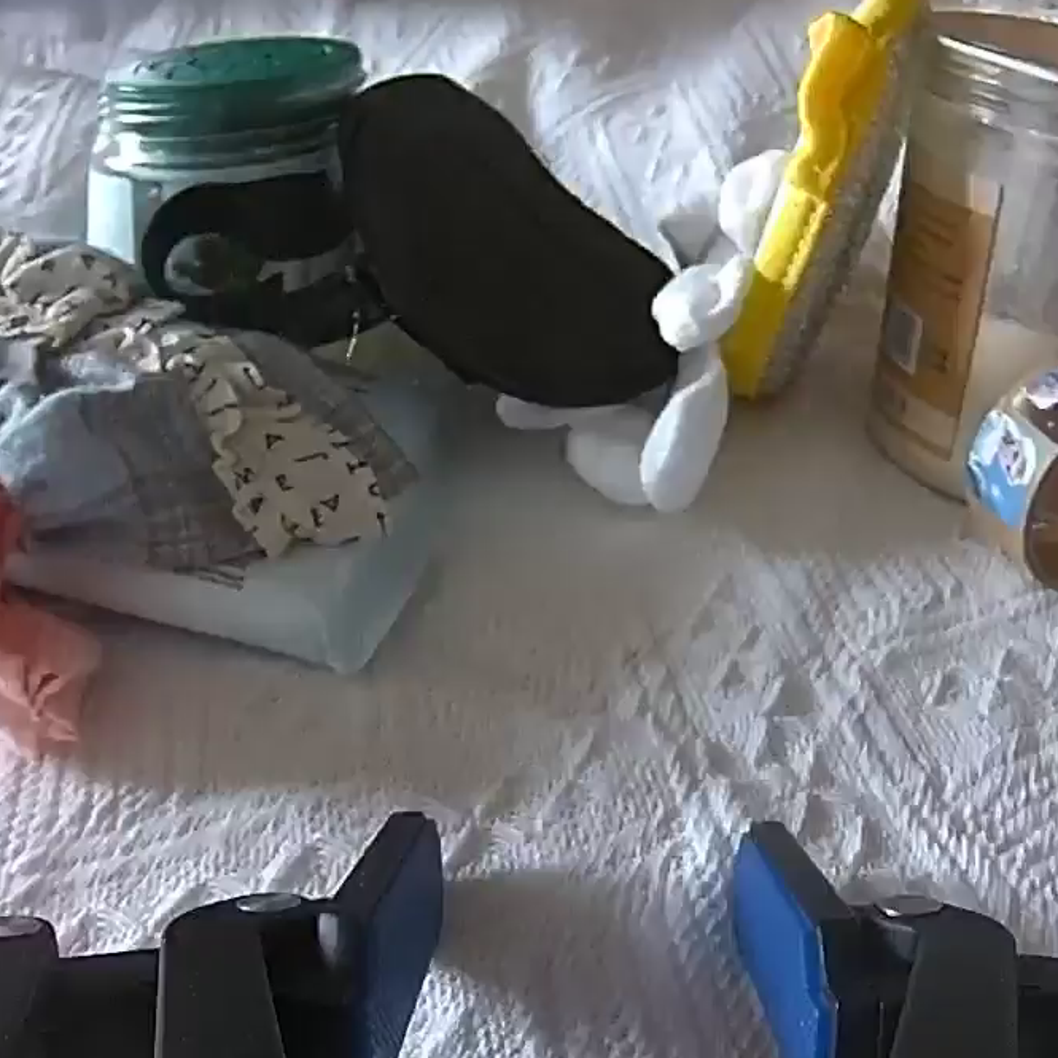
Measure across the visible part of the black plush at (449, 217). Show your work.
True span ~ 8.9 cm
Edge pixels: (343, 121), (643, 394)
Span in the image = sqrt((643 - 343)**2 + (394 - 121)**2) = 406 px
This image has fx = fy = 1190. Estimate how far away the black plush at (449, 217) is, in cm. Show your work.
Depth = focal length * true span / span in the image = 1190 * 8.9 / 406 = 26.1 cm
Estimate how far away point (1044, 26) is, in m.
0.245
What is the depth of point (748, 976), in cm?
14.5
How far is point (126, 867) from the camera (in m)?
0.164
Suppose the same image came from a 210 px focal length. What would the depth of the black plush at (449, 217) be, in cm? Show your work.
Depth = focal length * true span / span in the image = 210 * 8.9 / 406 = 4.6 cm
